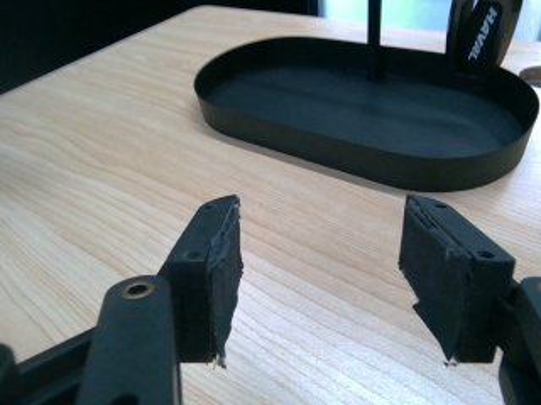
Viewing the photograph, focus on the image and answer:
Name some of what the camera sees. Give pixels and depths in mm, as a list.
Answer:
- black oval tray (475,164): 225 mm

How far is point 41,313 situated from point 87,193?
4.21 inches

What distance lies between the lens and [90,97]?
43.2cm

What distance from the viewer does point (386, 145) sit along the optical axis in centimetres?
28.5

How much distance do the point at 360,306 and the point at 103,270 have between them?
6.30 inches

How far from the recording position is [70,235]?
266mm

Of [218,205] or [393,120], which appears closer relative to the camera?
[218,205]

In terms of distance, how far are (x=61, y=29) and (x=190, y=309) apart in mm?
922

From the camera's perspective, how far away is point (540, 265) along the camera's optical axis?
19.2 centimetres

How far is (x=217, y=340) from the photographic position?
7.7cm

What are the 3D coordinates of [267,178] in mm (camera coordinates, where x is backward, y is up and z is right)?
(-280, 19, -1)

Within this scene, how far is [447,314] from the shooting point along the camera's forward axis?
0.077m

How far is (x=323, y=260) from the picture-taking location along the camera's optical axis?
21.7 cm

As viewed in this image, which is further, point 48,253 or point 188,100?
point 188,100

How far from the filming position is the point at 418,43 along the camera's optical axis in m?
0.421

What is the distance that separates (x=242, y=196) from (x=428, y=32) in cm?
34.1

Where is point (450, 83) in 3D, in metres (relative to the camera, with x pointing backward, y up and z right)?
(-0.326, 0.109, 0.165)

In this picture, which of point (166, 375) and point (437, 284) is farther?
point (437, 284)
